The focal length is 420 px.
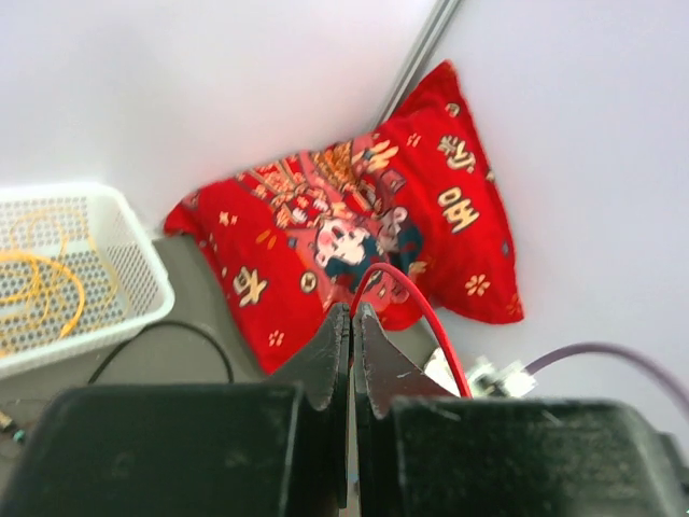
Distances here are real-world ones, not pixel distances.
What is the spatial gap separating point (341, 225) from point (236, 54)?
1.047 feet

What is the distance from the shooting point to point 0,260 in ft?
2.02

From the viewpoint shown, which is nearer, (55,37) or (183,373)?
(55,37)

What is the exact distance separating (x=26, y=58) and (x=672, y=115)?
832mm

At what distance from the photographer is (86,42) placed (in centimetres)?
50.1

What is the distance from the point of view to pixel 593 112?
2.155 feet

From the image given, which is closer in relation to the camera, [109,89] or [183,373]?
[109,89]

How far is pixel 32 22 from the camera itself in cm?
45.7

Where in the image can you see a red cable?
[432,319]

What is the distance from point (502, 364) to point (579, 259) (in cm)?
28.5

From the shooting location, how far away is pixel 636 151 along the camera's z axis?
0.62m

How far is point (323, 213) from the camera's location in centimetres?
75.1

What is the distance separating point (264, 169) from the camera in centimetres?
80.2

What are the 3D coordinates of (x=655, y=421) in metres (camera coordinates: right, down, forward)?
(0.507, 0.270, 0.691)

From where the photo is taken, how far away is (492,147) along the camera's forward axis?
2.598ft

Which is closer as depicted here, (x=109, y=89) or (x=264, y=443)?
(x=264, y=443)

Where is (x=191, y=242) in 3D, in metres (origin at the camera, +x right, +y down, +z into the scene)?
(-0.303, -0.031, 0.799)

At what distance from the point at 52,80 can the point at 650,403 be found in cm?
99.1
